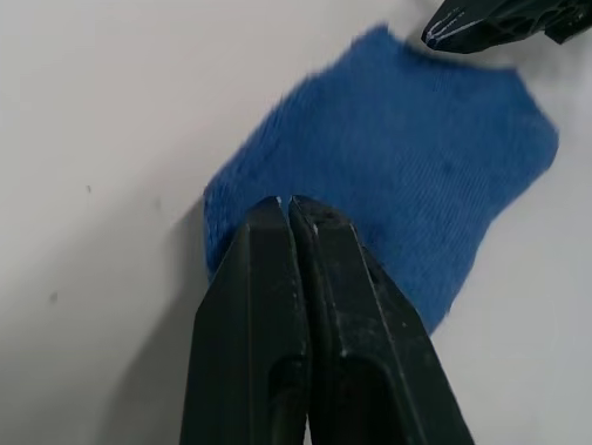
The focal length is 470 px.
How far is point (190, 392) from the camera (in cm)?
5.5
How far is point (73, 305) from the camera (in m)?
0.096
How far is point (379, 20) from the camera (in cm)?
21.9
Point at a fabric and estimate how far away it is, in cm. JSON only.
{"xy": [417, 143], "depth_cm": 14.5}
